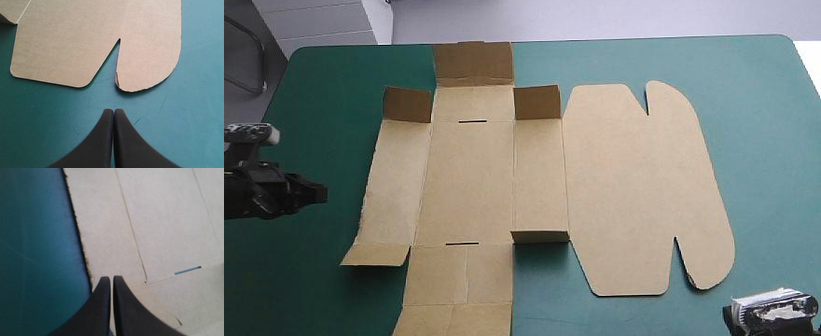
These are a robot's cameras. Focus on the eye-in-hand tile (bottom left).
Operator: Looking at the image, how far left or right of the fingertips is the box seen at (157, 220)? Roughly is fine.
Robot: right by 9 centimetres
Operator: Is the gripper going to be short of the box seen at (157, 220) even after moving 17 centimetres in the direction it points? Write 1 for yes and 0 for no.
Robot: 1
